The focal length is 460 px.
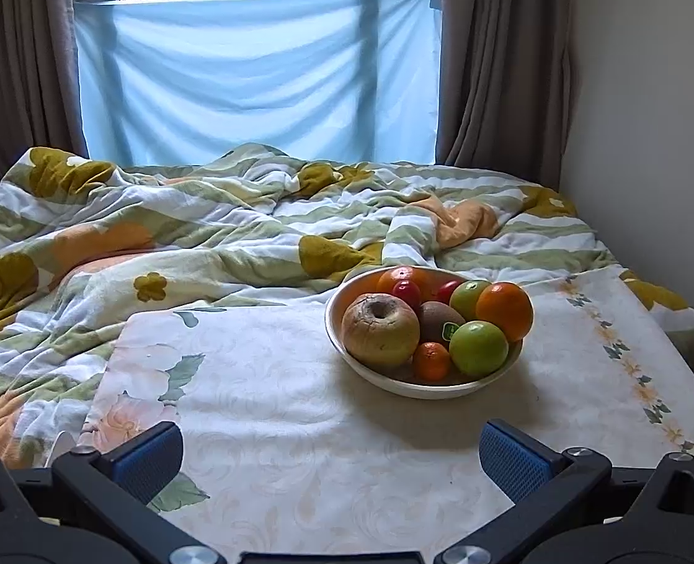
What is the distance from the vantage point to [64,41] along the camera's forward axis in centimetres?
113.1

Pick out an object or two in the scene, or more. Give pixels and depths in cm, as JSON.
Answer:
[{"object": "wrinkled apple", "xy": [381, 329], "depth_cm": 39.5}, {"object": "bowl", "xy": [421, 386], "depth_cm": 37.7}]

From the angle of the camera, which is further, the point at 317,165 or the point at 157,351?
the point at 317,165

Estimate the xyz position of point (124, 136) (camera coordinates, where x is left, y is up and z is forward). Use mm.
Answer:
(818, 559, 1528)

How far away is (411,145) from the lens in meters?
1.707

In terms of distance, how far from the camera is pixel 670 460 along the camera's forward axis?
0.081m

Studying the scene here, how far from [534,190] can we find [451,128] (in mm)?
413

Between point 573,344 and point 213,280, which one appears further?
point 213,280

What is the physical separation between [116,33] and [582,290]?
1.620 meters

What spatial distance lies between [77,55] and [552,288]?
5.052 feet

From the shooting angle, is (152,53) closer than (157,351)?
No

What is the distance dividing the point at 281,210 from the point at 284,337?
2.518 ft

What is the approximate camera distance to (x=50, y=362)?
68.5cm

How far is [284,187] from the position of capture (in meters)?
1.238

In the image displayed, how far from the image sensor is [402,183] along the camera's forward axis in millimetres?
1275

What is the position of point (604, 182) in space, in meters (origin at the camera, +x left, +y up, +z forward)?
(-0.787, 0.319, 1.240)

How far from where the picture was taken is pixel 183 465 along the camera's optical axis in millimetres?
338

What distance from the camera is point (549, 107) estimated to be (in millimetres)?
1401
